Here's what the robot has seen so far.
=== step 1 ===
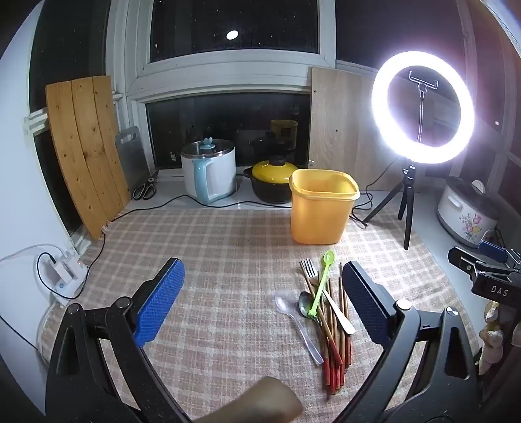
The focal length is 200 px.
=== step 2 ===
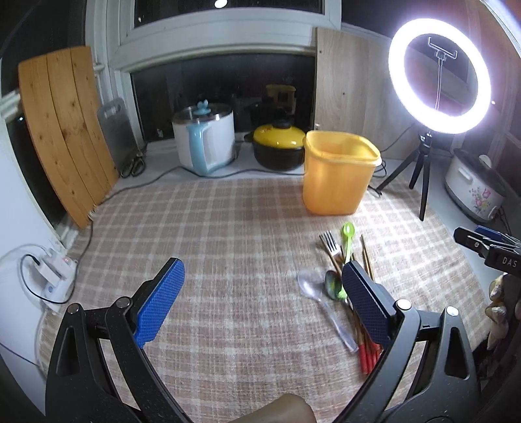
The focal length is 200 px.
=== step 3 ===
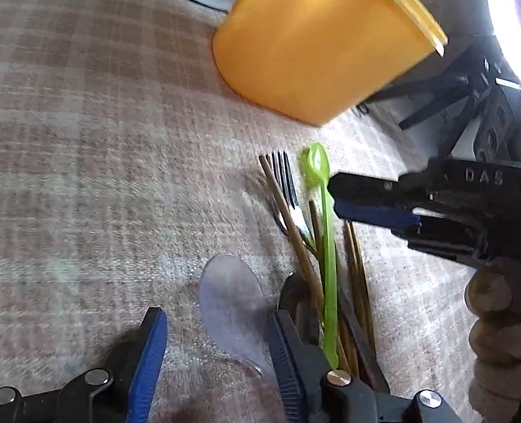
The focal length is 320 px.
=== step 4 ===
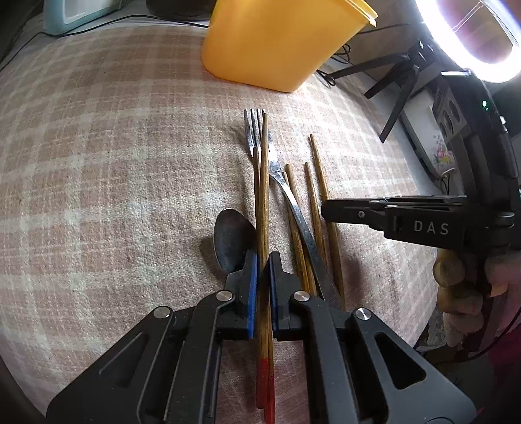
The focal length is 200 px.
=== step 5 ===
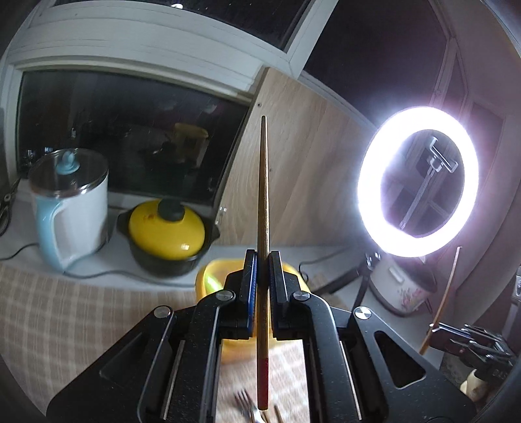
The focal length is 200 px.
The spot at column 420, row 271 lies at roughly 45.1 cm from the camera.
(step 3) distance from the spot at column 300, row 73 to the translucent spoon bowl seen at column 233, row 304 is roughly 16.2 cm
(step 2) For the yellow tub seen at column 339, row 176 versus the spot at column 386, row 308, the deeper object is the yellow tub seen at column 339, row 176.
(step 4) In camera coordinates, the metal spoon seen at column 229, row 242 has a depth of 11.6 cm.
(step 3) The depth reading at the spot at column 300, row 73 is 21.1 cm.
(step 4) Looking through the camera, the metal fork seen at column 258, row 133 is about 15.6 cm away.
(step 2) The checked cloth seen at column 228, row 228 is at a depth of 37.6 cm.
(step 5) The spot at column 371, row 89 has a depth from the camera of 52.2 cm.
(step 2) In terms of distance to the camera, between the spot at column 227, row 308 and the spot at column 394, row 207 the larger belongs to the spot at column 394, row 207.
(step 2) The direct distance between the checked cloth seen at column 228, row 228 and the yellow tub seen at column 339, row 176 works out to 22.3 cm.
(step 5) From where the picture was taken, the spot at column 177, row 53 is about 25.8 cm away.
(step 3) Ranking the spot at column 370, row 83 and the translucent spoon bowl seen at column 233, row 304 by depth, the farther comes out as the spot at column 370, row 83.
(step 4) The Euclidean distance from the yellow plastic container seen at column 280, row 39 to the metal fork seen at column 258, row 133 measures 9.2 cm.
